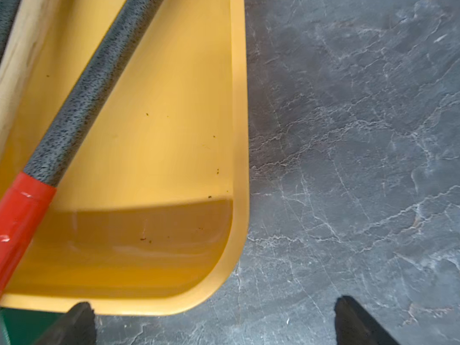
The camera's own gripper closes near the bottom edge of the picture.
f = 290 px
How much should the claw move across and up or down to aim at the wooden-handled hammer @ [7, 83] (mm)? Left by 157 millimetres; up by 40 millimetres
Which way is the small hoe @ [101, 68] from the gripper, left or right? Left
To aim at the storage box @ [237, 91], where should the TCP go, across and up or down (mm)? Right by 12 millimetres; up by 50 millimetres
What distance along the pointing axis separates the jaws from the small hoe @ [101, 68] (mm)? ~139 millimetres
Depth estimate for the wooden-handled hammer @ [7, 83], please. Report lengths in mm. ~219 millimetres
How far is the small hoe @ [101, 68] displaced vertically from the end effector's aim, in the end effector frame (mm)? Up by 53 millimetres
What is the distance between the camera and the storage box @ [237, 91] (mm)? ~156 millimetres
